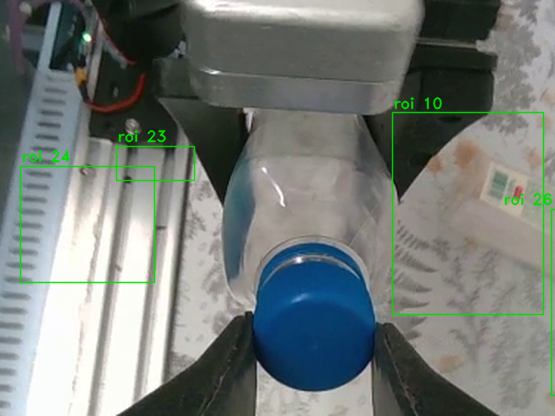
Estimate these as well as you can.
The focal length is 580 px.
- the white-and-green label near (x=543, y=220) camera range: 446mm.
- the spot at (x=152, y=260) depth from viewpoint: 460mm.
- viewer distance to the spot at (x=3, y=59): 515mm.
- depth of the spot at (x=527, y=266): 495mm.
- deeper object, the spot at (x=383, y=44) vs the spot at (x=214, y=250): The spot at (x=214, y=250).
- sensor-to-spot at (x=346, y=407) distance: 429mm.
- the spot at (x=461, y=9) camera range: 107mm.
